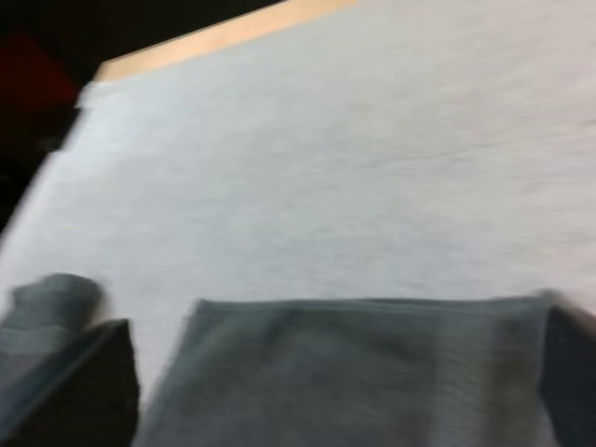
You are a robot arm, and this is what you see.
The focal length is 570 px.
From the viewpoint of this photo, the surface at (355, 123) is 45.2 centimeters away.
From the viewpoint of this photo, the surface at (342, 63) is 49.6 centimeters away.
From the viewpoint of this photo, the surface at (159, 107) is 63.3 centimeters away.
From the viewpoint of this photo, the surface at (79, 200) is 63.3 centimeters away.
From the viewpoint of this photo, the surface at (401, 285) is 35.9 centimeters away.
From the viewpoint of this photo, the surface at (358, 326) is 36.1 centimeters away.
